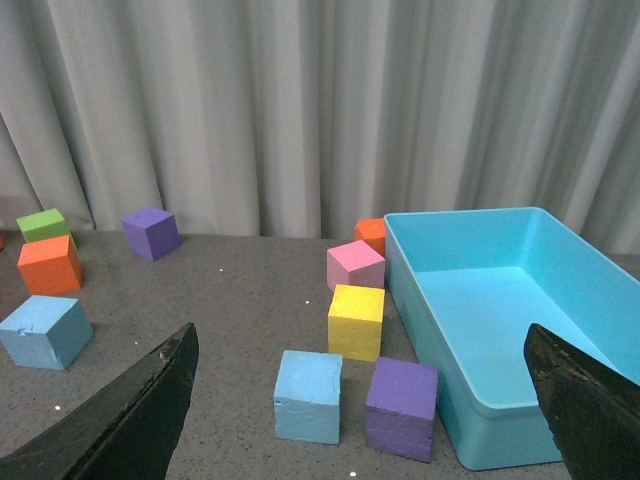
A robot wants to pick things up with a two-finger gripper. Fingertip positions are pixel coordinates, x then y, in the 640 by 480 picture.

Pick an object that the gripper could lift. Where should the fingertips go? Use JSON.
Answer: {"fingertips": [[269, 394], [351, 400]]}

